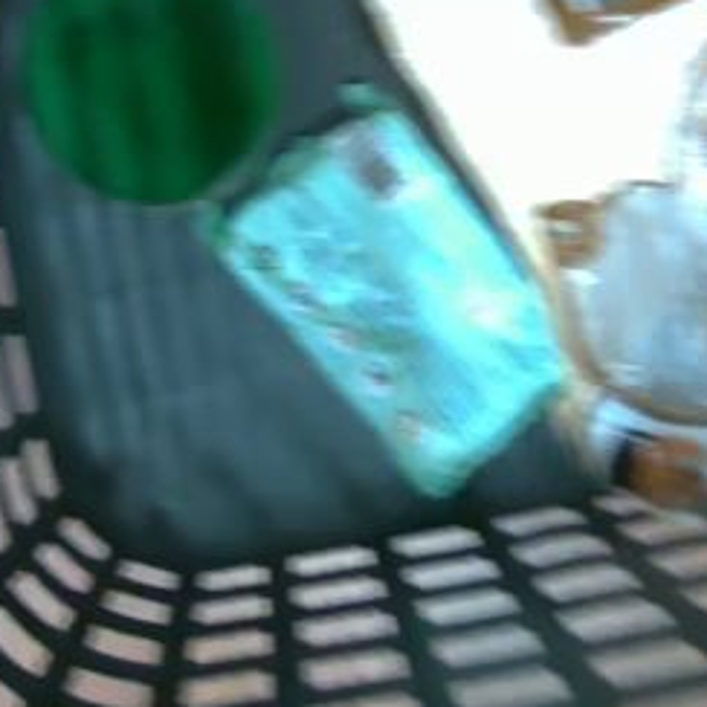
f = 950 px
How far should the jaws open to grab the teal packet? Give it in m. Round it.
0.07 meters.
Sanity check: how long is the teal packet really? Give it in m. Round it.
0.12 meters.
